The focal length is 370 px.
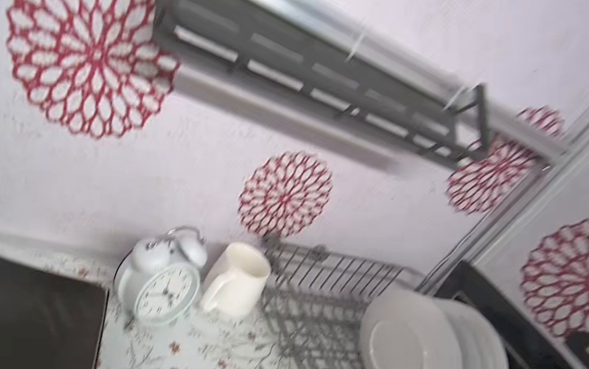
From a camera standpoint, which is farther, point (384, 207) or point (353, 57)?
point (384, 207)

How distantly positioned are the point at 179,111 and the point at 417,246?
0.574 meters

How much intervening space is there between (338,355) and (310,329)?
59 millimetres

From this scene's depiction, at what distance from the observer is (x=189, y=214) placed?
59.3cm

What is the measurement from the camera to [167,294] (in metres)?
0.443

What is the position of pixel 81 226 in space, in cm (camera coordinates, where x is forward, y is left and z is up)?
(52.3, 33.1, -5.7)

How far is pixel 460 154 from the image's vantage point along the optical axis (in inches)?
22.59

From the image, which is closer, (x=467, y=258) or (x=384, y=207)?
(x=384, y=207)

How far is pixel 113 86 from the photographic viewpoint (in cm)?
45.3

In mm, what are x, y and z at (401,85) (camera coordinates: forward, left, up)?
(540, -124, 113)

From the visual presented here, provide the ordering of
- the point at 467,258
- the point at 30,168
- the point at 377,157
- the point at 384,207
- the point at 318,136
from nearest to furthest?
the point at 30,168, the point at 318,136, the point at 377,157, the point at 384,207, the point at 467,258

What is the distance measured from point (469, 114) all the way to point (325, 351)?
0.398 metres

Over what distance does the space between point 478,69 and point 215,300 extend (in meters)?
0.498

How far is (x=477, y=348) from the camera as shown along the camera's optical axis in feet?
1.920

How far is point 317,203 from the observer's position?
687 mm

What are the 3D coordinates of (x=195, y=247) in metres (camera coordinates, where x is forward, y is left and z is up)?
(0.450, 0.125, -0.073)

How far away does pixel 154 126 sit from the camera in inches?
19.65

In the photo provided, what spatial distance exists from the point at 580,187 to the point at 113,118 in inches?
32.54

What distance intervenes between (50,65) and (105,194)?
180mm

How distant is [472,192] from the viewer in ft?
2.676

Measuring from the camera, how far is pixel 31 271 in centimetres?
38.4

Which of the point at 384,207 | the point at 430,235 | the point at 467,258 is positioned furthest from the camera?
the point at 467,258

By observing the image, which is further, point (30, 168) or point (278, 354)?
point (278, 354)
